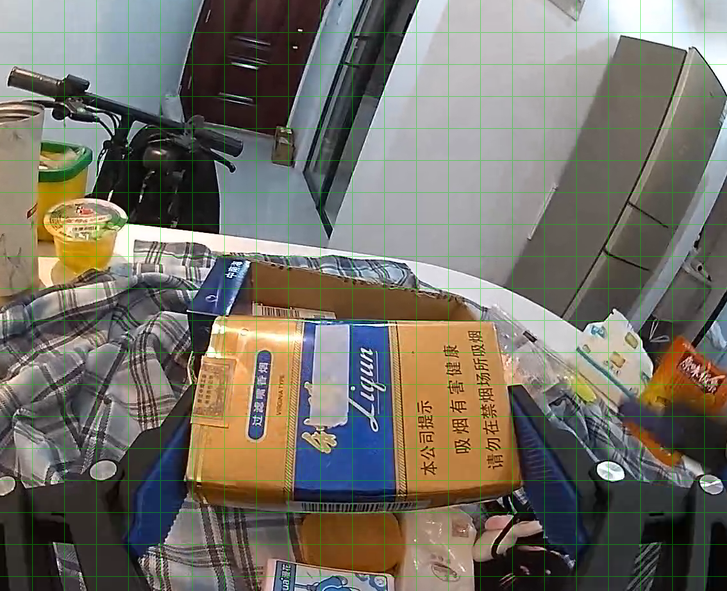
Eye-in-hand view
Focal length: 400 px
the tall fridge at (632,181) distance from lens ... 1.38 metres
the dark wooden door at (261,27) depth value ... 3.11 metres
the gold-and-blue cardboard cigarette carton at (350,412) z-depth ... 0.10 metres
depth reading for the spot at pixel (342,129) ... 2.49 metres
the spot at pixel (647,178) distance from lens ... 1.31 metres
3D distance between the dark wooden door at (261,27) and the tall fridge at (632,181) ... 3.50 metres
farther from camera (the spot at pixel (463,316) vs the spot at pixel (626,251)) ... the spot at pixel (626,251)
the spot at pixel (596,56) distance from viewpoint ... 1.41 metres
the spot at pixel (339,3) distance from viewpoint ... 2.85 metres
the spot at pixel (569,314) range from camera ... 1.69 metres
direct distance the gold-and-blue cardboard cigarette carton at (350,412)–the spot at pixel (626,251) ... 1.90 metres
